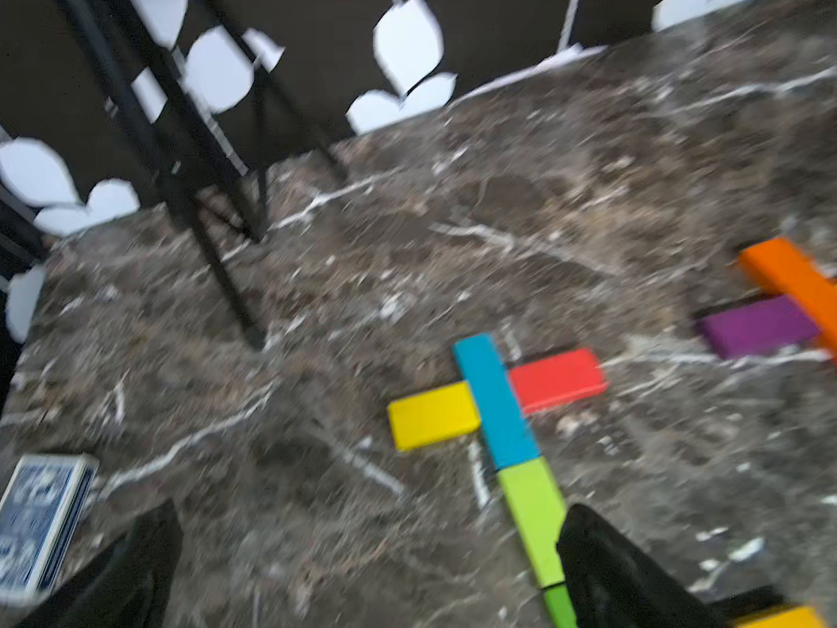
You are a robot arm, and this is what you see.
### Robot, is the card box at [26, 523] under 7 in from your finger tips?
No

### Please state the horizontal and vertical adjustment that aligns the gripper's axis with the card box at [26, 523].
Left 10.1 in, down 7.4 in

